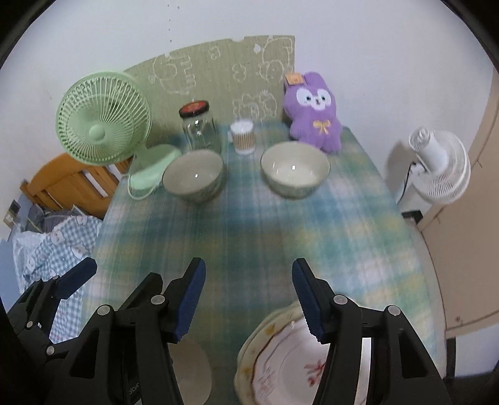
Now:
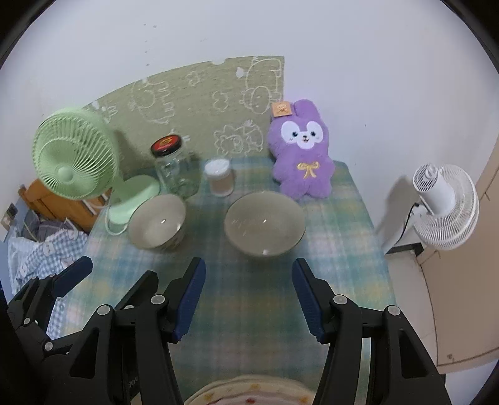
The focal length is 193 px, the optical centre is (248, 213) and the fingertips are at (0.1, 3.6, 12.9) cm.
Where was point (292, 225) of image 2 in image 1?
[318, 167]
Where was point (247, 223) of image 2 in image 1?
[279, 167]
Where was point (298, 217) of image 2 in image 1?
[323, 160]
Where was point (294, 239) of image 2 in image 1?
[322, 175]
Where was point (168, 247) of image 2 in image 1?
[207, 193]
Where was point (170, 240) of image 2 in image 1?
[211, 184]
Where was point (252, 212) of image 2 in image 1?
[281, 160]
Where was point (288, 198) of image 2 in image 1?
[311, 146]
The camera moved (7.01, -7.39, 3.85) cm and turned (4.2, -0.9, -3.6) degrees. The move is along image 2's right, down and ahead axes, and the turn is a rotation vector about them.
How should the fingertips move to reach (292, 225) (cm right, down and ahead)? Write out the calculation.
Same point in image 1: (318, 167)
Lens distortion: too large to triangulate
Estimated depth ≈ 30.8 cm
Right of the camera ≈ 7.2 cm
Down from the camera ≈ 2.0 cm
From the fingertips = (right, down, depth) - fingertips = (7.2, 2.0, 30.8) - (0.1, 3.6, 12.9) = (7.1, -1.6, 17.9) cm
Would the fingertips close on that exact spot? no
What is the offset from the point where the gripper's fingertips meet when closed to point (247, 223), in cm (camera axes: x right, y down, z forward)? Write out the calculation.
Same point in image 1: (279, 167)
Lens distortion: small
Corrected for the turn = (279, 167) rotated by (-4.2, 0.9, 3.6) degrees = (284, 184)
Disparity in y = 184 - 223 = -39 px
Pixels from centre = 184 - 213 = -29 px
Depth = (focal length × move down - pixels from centre × move ahead) / disparity = (193 × (-7.39) - (-29) × 3.85) / (-39) = (-1426.27 - (-111.65)) / (-39) = -1314.62 / (-39) = 33.7 cm
Right of the camera = (x - centre x) × depth / focal length = (247 - 248) × 33.7 / 193 = -0.2 cm
Down from the camera = (y - centre y) × depth / focal length = (223 - 213) × 33.7 / 193 = 1.7 cm
From the fingertips = (right, down, depth) - fingertips = (-0.2, 1.7, 33.7) - (0.1, 3.6, 12.9) = (-0.3, -1.9, 20.8) cm
Would the fingertips close on that exact spot? no
